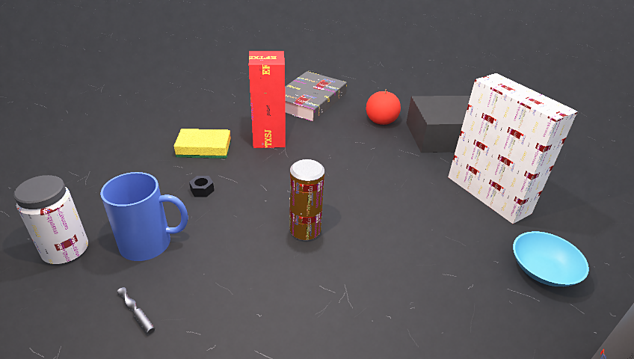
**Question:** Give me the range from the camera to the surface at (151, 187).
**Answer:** ~69.8 cm

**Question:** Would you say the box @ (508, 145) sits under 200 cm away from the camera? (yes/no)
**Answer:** Yes

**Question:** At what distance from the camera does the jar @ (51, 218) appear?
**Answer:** ~62.8 cm

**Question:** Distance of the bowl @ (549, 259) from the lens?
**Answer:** ~72.9 cm

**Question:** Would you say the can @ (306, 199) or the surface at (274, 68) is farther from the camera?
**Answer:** The surface at (274, 68)

